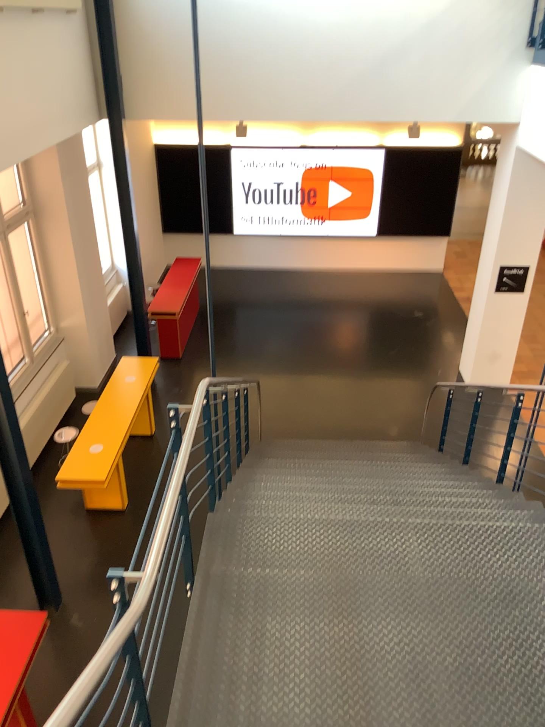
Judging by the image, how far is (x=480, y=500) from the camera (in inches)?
159

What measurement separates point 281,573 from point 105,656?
1.80 m

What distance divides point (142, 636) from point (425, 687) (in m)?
1.23

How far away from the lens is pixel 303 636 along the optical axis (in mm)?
2750

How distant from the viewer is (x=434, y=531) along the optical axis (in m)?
3.33

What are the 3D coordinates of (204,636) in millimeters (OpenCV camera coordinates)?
(-306, 1282, 2752)

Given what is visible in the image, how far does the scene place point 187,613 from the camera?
282 cm

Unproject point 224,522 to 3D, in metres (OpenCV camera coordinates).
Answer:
(-0.27, 0.96, 3.45)

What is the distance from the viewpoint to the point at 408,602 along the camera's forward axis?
114 inches

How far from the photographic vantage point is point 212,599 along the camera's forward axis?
293 centimetres

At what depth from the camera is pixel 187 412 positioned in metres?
2.60

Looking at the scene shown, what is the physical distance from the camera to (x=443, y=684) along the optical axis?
8.37ft

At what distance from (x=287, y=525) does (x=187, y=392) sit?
1.21 metres

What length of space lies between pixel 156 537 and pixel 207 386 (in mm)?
920

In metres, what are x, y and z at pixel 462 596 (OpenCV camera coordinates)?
(0.93, 1.17, 2.93)

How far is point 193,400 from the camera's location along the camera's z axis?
2.64 m
